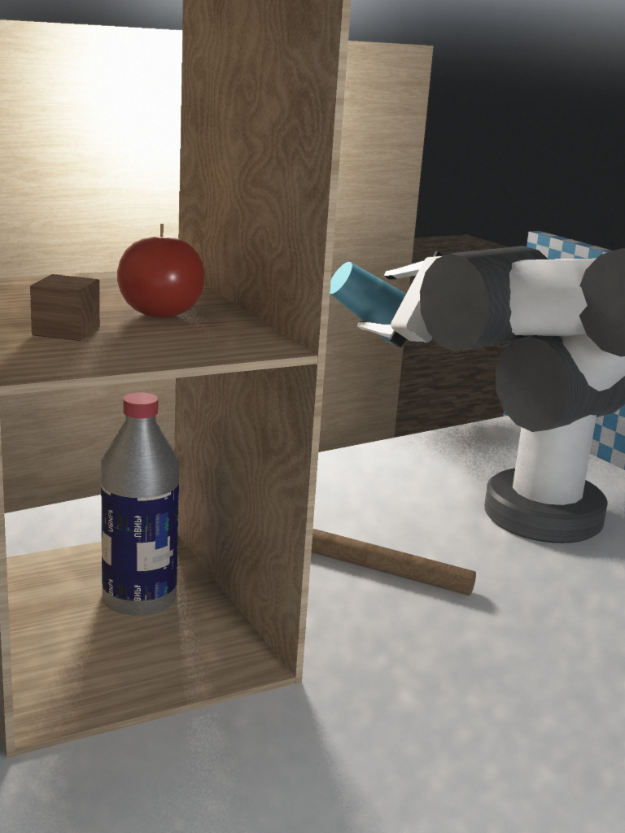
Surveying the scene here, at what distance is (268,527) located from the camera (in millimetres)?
881

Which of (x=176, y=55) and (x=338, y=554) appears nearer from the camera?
(x=338, y=554)

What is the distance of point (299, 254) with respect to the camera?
776 mm

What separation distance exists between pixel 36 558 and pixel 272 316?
1.251 feet

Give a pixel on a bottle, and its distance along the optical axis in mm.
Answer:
(139,513), 904 mm

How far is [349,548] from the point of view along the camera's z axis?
1057mm

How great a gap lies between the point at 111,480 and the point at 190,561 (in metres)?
0.17

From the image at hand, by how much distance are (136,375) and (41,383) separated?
0.06m

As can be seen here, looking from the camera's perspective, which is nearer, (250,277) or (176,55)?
(250,277)

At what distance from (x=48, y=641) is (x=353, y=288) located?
641 millimetres

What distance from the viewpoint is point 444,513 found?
1.20 metres

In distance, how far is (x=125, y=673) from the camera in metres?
0.86

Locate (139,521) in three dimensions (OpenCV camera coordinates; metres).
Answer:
(-0.151, 0.092, 0.907)

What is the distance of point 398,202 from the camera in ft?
5.36

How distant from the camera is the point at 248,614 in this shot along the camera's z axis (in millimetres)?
943

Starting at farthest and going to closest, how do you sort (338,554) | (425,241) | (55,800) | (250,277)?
(425,241) → (338,554) → (250,277) → (55,800)

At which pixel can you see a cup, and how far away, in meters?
(366, 294), 1.350 meters

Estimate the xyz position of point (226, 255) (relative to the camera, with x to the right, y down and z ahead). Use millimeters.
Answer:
(-74, -139, 896)

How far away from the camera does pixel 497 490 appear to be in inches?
46.45
